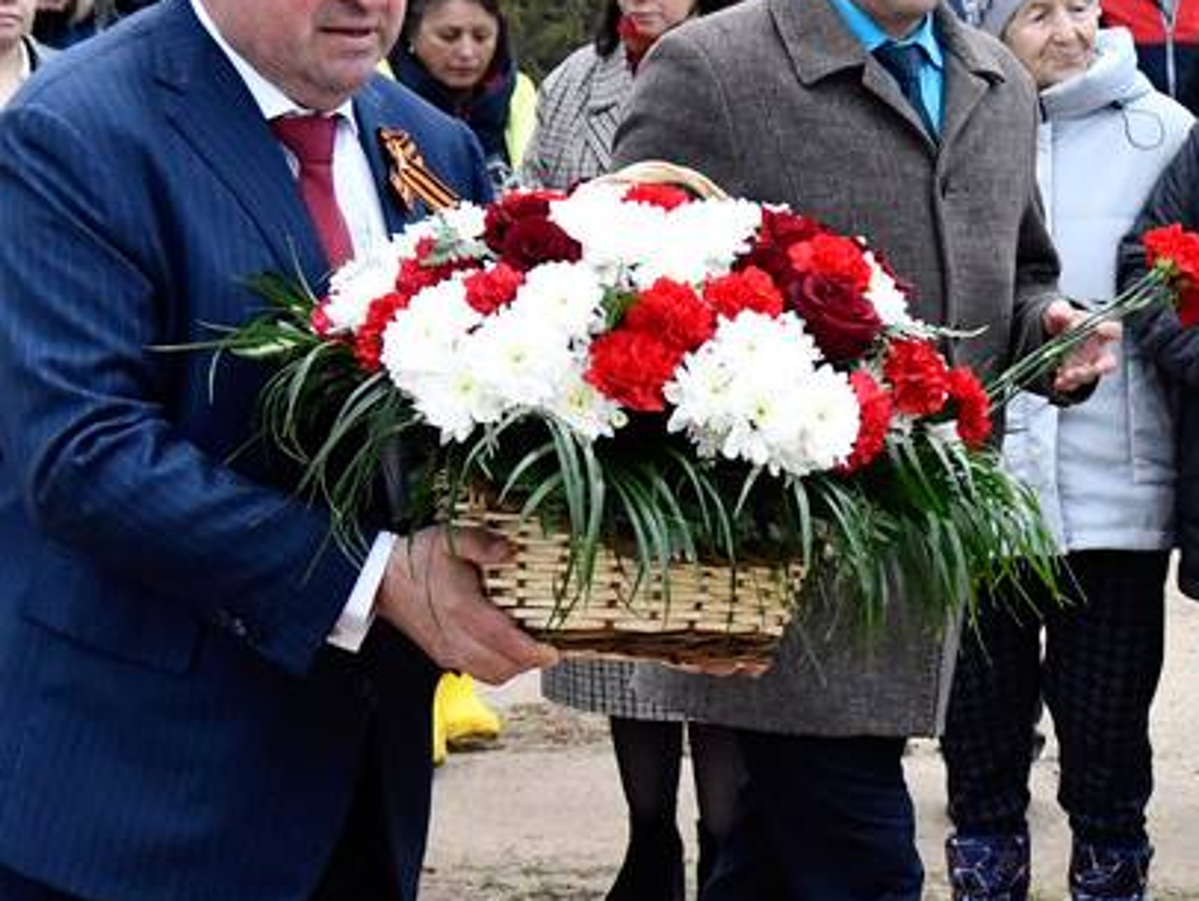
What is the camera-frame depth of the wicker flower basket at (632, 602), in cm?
378.3
